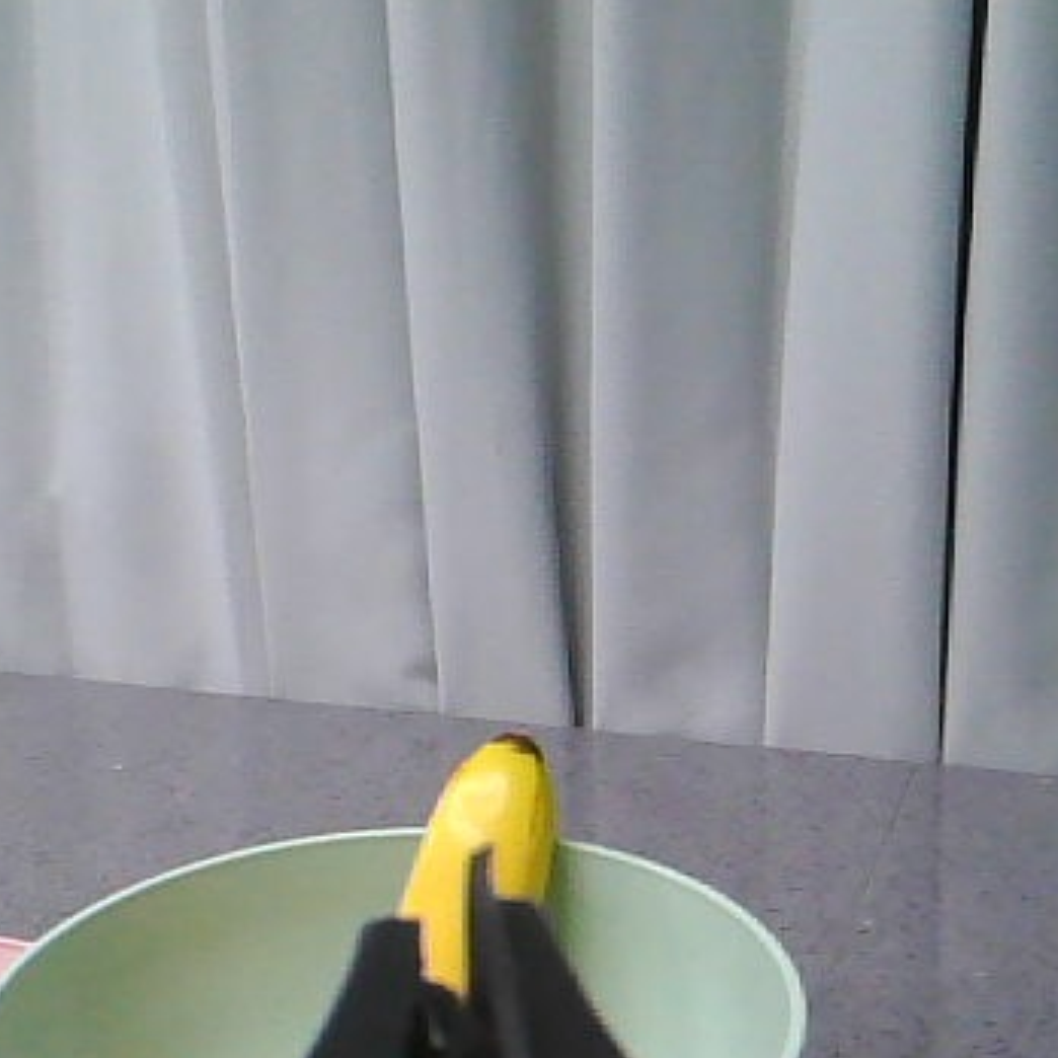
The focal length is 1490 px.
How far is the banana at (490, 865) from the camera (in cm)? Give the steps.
True size ≈ 4.0 cm
Edges: (420, 842), (553, 886)
Apparent size = √((553 − 420)² + (886 − 842)²) = 140 px
Distance from the camera = focal length × true size / apparent size = 1490 × 4.0 / 140 = 42.6 cm
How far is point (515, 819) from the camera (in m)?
0.422
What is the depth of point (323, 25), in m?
0.816
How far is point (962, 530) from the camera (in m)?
0.752
